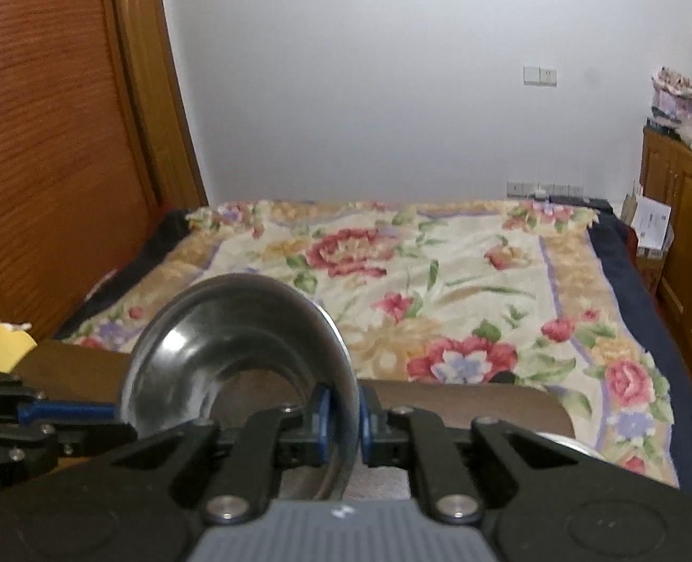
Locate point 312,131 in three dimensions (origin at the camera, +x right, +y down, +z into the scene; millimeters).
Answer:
(-177, -805, 2006)

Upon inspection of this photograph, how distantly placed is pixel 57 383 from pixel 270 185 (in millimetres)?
1996

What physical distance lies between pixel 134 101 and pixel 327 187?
1.23 metres

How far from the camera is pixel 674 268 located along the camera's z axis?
1258mm

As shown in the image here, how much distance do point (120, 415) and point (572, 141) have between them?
2086 millimetres

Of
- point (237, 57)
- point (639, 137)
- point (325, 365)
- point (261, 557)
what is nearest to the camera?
point (261, 557)

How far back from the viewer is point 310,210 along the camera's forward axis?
1.42 m

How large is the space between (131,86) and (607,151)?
2.12 meters

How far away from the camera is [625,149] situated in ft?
5.09

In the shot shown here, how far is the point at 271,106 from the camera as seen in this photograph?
6.504ft

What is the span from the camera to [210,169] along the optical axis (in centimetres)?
229.5

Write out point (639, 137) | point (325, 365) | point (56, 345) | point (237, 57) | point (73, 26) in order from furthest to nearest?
point (237, 57)
point (639, 137)
point (73, 26)
point (56, 345)
point (325, 365)

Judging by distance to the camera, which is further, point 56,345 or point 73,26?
point 73,26

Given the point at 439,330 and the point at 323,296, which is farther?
the point at 323,296

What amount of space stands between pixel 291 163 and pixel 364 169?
417 mm

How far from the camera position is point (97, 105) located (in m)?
0.98

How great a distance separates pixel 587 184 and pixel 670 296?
2.411 feet

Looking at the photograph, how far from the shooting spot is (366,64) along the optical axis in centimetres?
174.0

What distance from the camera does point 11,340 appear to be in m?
0.62

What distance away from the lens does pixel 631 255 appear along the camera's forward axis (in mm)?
972

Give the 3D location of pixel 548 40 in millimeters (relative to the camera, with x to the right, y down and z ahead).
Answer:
(954, -1159, 1422)

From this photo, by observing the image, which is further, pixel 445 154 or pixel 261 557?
pixel 445 154

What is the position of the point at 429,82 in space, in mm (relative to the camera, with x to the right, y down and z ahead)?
(407, -974, 1716)
